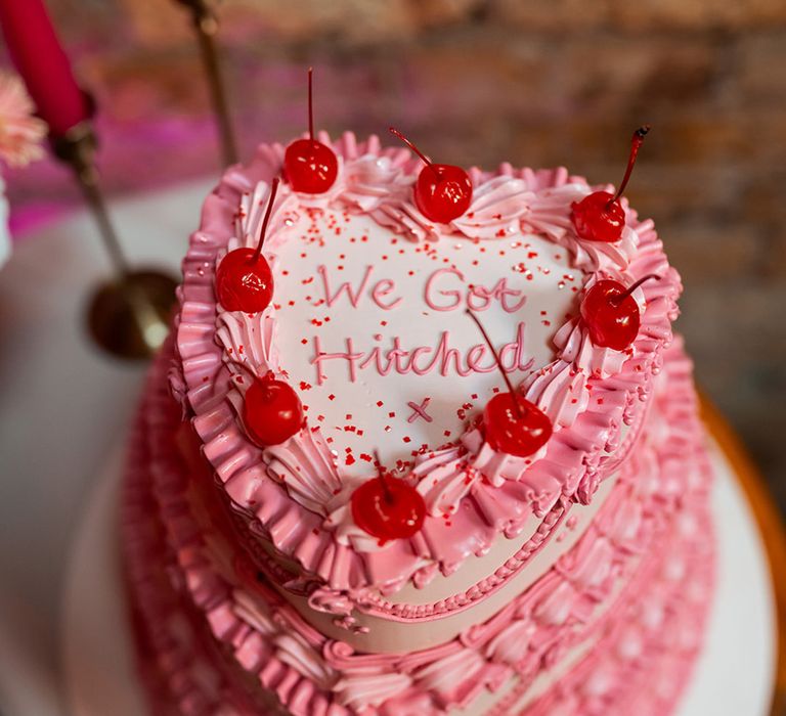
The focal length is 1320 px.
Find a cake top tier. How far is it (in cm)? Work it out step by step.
Position in the image: (410, 355)
Edge pixels: (177, 392), (672, 314)
Size in pixels = sqrt((672 - 177)**2 + (392 - 314)**2) = 501 px
Physical size ~ 17.8 cm
Distance from the camera = focal length * physical size / size in pixels = 1320 * 17.8 / 501 = 46.9 cm
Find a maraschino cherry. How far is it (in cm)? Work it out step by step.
Position in the image: (513, 415)
Edge pixels: (468, 309), (528, 455)
Size in pixels = sqrt((528 - 468)**2 + (455 - 309)**2) = 158 px
Physical size ~ 5.3 cm
Distance from the camera = focal length * physical size / size in pixels = 1320 * 5.3 / 158 = 44.3 cm
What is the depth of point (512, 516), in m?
0.439
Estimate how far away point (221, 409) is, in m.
0.461
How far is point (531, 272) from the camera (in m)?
0.486
